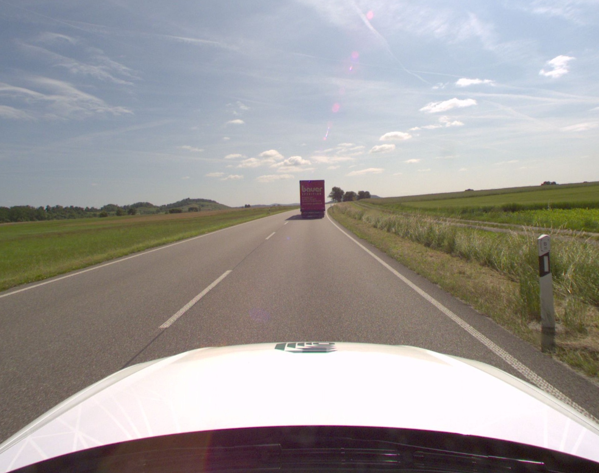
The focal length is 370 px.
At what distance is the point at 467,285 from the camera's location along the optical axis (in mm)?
6309

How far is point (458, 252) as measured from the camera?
1064 centimetres

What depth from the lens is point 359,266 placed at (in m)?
9.02

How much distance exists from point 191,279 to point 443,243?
806cm

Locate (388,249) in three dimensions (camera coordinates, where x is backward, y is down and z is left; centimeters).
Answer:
(-1181, 40, -286)

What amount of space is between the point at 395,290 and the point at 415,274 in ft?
5.19

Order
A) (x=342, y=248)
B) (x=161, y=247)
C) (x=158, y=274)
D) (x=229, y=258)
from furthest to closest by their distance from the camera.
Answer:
(x=161, y=247)
(x=342, y=248)
(x=229, y=258)
(x=158, y=274)

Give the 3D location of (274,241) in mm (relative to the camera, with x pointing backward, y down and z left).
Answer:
(-15205, 186, 1016)

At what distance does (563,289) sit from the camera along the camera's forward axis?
6.17 meters

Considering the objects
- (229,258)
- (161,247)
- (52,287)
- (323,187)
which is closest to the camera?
(52,287)

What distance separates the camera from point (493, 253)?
8.84m

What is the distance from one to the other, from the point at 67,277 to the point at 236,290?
14.7 feet

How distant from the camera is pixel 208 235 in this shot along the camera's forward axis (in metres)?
19.6

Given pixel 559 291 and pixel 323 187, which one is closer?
pixel 559 291

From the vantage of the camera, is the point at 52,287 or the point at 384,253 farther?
the point at 384,253

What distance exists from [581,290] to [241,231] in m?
17.8

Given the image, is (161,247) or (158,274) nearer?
(158,274)

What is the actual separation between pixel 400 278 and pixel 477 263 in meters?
2.73

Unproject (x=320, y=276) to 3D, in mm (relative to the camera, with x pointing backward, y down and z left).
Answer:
(-7890, 809, -447)

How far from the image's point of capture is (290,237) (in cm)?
1701

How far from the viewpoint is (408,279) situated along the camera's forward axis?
291 inches

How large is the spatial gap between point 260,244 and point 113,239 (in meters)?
24.2

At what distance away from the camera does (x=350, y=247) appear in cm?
1288
